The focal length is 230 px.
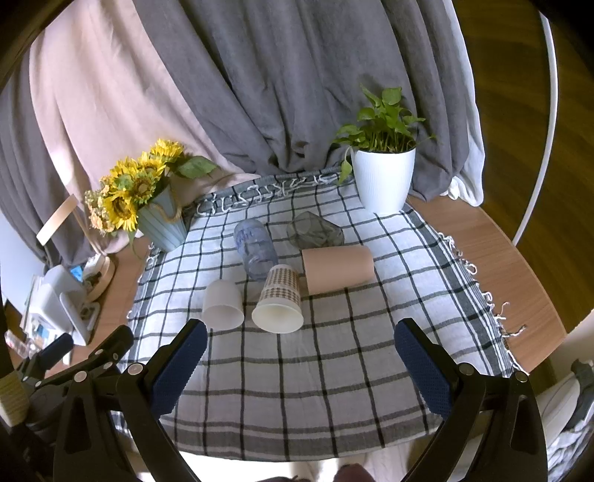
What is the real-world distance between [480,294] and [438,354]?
33.9cm

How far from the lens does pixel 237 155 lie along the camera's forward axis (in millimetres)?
603

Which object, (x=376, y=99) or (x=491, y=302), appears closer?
(x=491, y=302)

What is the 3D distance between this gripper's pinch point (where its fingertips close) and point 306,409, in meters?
0.206

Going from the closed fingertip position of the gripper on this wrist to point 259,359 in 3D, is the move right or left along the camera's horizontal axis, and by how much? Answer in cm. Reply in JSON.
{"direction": "left", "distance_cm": 6.3}

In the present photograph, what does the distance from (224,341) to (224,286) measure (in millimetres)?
92

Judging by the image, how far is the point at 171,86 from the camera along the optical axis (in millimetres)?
409

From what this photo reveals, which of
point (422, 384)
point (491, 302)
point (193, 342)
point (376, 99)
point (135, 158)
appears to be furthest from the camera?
point (135, 158)

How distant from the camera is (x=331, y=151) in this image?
0.564 metres

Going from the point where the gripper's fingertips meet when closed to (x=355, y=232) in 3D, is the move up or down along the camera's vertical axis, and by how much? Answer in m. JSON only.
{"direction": "up", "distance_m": 0.082}

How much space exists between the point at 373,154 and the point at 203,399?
1.663ft

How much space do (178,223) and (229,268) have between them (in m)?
0.222

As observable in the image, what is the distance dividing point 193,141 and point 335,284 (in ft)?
1.645

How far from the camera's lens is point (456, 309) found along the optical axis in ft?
0.971

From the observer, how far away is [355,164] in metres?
0.434

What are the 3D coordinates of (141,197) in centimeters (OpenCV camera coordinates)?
(-31.9, -11.5, 36.7)

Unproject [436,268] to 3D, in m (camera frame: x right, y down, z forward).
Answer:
(0.243, 0.024, 0.359)

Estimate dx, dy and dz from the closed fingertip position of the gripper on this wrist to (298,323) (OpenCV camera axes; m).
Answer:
(-0.004, 0.063, 0.192)

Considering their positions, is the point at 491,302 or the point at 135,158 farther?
the point at 135,158

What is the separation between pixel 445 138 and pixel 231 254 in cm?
53.7

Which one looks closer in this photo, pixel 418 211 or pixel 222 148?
pixel 418 211

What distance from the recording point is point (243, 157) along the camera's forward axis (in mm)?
616

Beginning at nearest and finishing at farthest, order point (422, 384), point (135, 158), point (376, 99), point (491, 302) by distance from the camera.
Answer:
point (422, 384), point (491, 302), point (376, 99), point (135, 158)

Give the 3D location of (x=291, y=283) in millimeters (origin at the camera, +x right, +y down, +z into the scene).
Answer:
(-14, 42, 341)

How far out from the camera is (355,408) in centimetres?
23.9

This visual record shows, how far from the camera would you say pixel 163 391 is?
0.206ft

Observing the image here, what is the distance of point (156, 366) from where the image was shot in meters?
0.067
